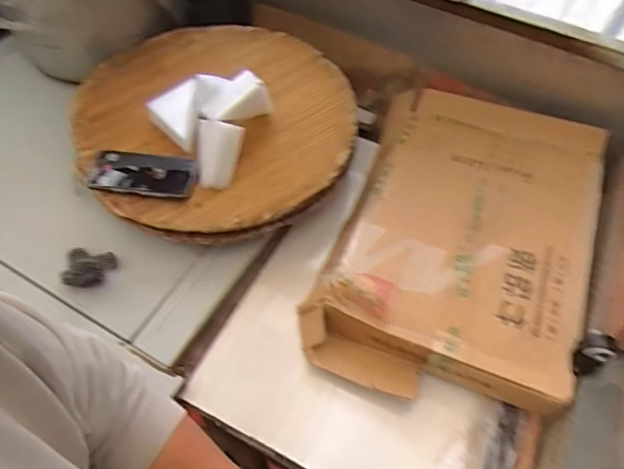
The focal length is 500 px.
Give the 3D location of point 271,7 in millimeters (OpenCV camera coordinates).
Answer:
(-87, -485, 1066)

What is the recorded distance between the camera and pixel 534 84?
91.4 centimetres

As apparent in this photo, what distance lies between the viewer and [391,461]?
67.4 cm

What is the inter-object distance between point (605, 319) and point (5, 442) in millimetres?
671

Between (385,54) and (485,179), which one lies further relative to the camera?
(385,54)

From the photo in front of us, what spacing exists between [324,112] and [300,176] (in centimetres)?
14.6

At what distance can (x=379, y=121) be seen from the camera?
98.3 cm

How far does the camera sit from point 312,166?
0.80 metres

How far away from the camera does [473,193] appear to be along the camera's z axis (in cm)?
83.2

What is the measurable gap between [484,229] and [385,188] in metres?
0.17

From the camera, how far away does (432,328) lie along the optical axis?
0.68 m

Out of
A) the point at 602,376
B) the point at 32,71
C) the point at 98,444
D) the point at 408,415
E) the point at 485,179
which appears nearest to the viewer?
the point at 98,444

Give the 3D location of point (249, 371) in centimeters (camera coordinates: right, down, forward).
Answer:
(-8.8, 19.5, 71.0)

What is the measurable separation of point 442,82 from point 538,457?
0.70 meters

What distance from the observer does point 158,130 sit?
82.0 cm

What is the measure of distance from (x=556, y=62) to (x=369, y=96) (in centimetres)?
36.2

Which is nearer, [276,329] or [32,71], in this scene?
[276,329]

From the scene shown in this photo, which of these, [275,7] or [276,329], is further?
[275,7]

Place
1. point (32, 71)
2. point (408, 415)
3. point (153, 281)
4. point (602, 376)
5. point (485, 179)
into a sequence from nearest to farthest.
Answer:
point (602, 376), point (408, 415), point (153, 281), point (485, 179), point (32, 71)

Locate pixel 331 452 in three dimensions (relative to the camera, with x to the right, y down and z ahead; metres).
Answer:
(0.026, 0.296, 0.681)

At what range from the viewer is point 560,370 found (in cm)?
62.9

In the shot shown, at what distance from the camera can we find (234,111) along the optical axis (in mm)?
761

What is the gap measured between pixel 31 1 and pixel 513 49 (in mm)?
770
